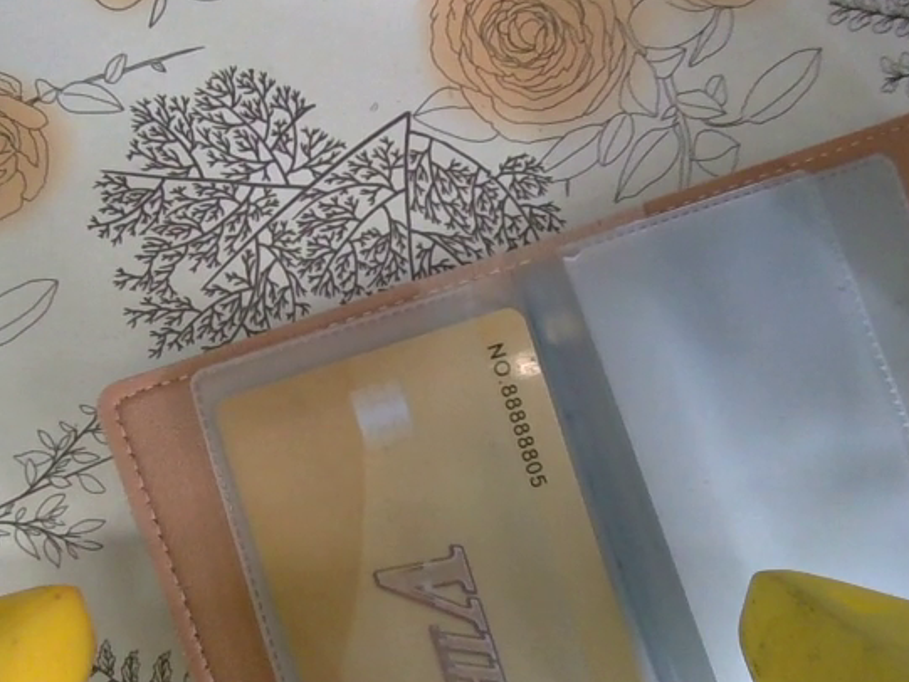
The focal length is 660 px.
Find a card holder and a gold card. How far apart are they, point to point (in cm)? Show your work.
Card holder: at (476, 513), depth ~ 11.0 cm
Gold card: at (447, 635), depth ~ 11.0 cm
Offset across the image ~ 2.1 cm
Depth offset = 11.0 - 11.0 = 0.0 cm
Straight-line distance = sqrt(offset across the image**2 + depth offset**2) = sqrt(2.1**2 + 0.0**2) = 2.1 cm
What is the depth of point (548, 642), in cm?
10.9
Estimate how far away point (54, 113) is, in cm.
12.0
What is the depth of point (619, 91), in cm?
12.4
